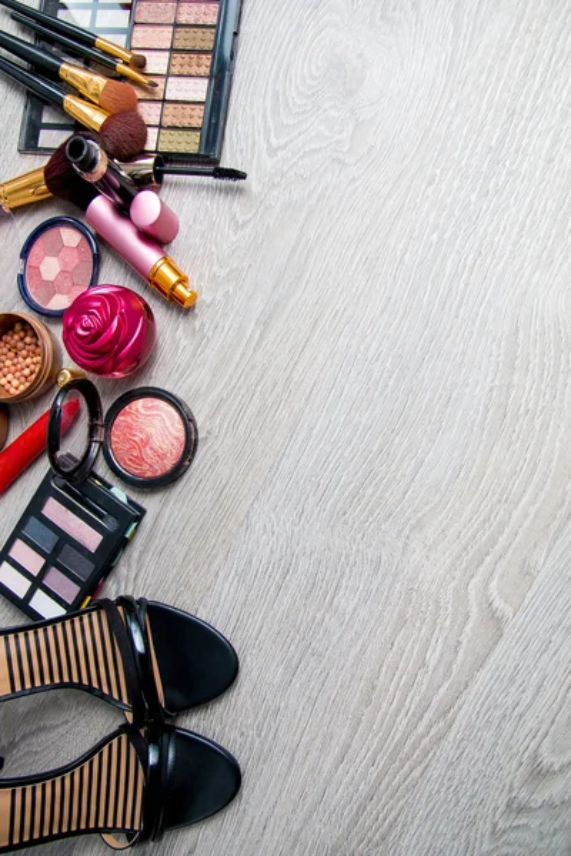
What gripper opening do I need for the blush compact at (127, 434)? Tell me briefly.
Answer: Around 6.7 centimeters, I'd say.
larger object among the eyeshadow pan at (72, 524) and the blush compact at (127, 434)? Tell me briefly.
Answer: The blush compact is larger.
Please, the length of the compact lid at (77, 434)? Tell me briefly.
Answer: It's about 7.8 centimeters long.
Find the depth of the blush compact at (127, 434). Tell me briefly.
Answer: The camera is 91.6 centimeters from the blush compact at (127, 434).
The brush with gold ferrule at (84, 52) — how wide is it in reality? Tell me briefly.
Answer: Looks like 0.8 centimeters.
